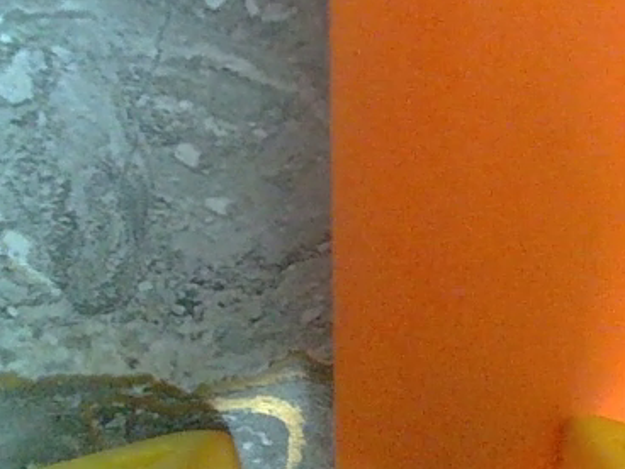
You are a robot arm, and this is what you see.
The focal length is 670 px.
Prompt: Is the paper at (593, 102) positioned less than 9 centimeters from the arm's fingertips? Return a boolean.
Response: true

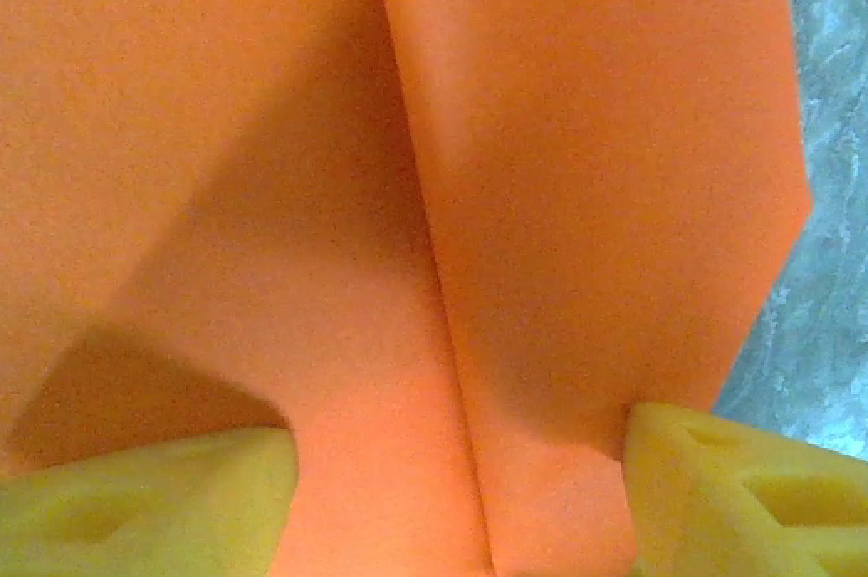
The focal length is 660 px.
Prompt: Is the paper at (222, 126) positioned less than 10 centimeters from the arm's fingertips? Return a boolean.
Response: true

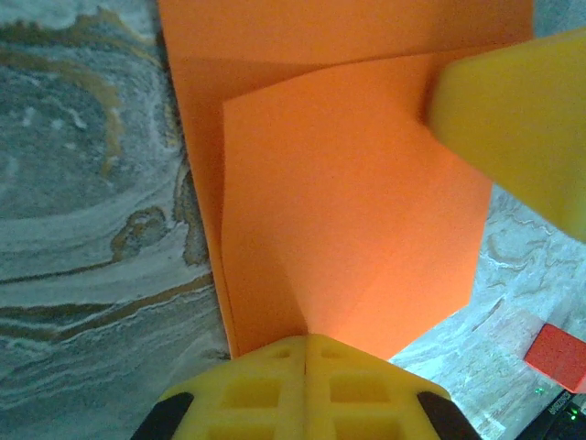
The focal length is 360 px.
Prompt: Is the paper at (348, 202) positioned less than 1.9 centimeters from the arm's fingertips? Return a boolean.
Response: false

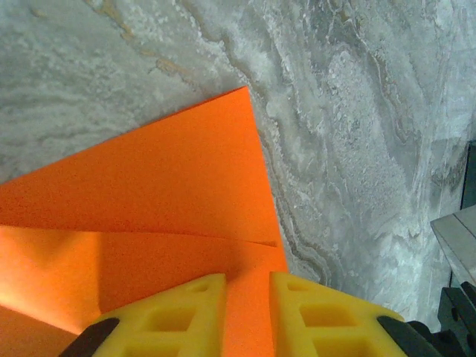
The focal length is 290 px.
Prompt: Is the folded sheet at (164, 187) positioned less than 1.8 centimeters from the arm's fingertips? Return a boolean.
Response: false

